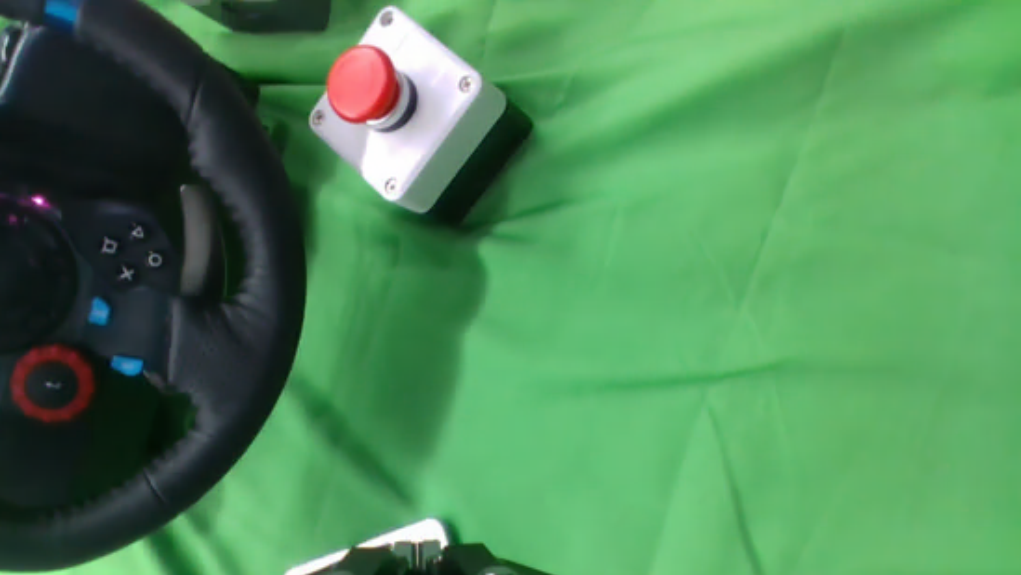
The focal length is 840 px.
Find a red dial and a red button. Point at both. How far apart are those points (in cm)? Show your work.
Red dial: at (51, 387), depth ≈ 38.5 cm
Red button: at (361, 80), depth ≈ 37.5 cm
Difference in the image plane ≈ 19.8 cm
Depth difference = 38.5 - 37.5 = 1.0 cm
Distance = √(difference in the image plane² + depth difference²) = √(19.8² + 1.0²) = 19.8 cm
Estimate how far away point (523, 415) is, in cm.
42.8
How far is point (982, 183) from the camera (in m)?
0.35
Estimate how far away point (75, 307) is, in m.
0.39
